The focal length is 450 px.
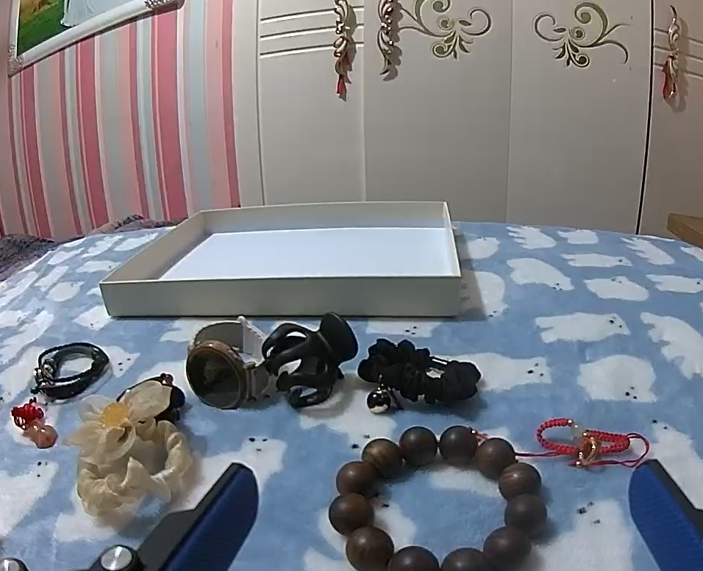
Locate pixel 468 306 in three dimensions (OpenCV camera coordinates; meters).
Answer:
(0.096, 0.017, 0.364)

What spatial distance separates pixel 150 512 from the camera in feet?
0.605

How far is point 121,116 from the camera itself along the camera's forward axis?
1.961 m

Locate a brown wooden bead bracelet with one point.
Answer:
(437, 507)

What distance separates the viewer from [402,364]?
256 mm

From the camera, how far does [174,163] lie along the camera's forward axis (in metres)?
2.006

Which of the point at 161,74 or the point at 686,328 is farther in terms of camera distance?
the point at 161,74

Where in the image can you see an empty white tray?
[286,297]

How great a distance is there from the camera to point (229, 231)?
0.597 meters

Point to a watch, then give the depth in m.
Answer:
[223, 367], 0.259 m

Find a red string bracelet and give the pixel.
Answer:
[587,437]

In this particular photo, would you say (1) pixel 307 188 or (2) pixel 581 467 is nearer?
(2) pixel 581 467

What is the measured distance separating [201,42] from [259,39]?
0.823 meters

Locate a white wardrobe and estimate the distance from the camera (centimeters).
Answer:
(455, 70), 111.0 centimeters

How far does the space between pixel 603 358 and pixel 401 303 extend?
155 mm

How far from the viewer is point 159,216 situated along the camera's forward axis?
2.118m

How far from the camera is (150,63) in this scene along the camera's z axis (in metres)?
1.839

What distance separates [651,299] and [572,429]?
220mm

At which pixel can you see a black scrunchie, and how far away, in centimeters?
(422,375), 24.5 centimeters

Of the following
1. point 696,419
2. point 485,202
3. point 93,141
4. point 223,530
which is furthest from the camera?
point 93,141

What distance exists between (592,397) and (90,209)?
2.570 metres

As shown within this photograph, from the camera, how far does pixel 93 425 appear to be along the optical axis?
0.204 m

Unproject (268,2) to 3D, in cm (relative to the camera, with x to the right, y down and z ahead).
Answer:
(-28.3, -82.7, 112.9)
